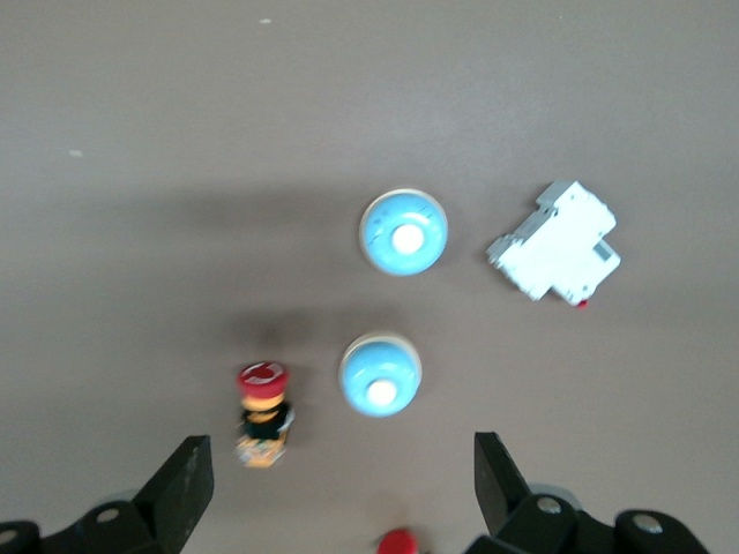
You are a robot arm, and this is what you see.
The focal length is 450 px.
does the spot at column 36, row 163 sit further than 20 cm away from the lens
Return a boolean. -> True
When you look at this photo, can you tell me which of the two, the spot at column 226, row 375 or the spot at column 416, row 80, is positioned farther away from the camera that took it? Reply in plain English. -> The spot at column 226, row 375 is the farther one.
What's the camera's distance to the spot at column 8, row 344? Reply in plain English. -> Roughly 35.7 cm from the viewpoint.
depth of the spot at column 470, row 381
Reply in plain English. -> Roughly 36.8 cm from the viewpoint.
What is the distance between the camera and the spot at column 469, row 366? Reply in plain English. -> It's roughly 36.5 cm from the lens.
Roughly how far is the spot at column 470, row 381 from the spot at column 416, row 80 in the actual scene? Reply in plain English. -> They're about 23.6 cm apart.
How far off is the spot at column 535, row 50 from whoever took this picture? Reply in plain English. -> Maybe 30.8 cm.
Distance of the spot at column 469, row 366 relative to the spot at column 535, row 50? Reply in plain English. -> Best guess: 24.0 cm.
